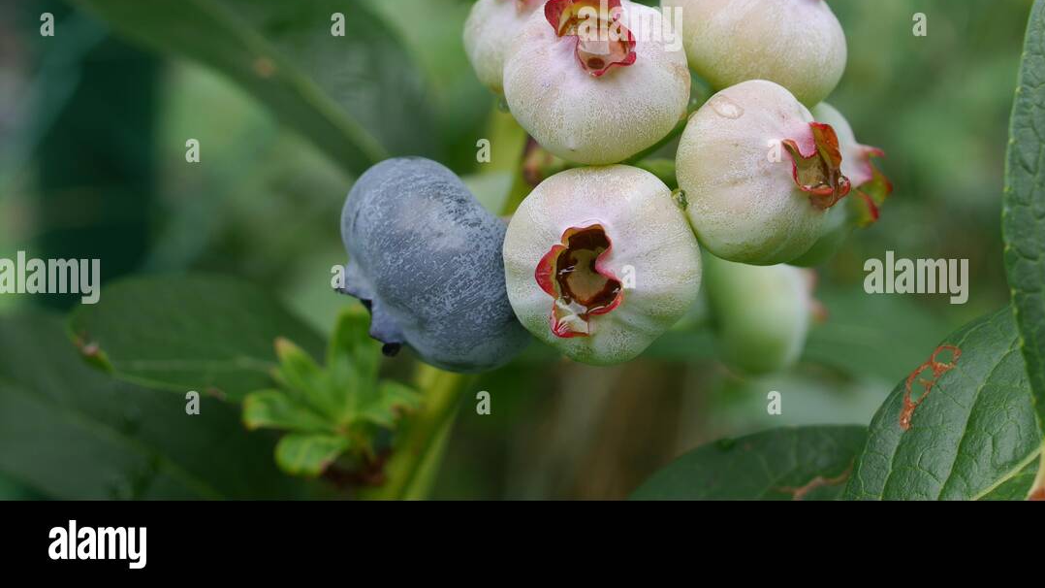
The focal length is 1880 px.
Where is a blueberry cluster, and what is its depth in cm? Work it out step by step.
Pixel: (617, 207)
Opposite edges: (372, 313), (844, 51)
Apparent size = √((844 − 372)² + (313 − 51)²) = 540 px
Physical size ≈ 3.5 cm
Distance from the camera = focal length × physical size ÷ apparent size = 1880 × 3.5 ÷ 540 = 12.2 cm
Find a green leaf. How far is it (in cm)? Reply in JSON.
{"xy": [256, 36], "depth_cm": 18.6}
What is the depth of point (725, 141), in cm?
11.8
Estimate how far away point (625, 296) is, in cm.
11.8
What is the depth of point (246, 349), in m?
0.17
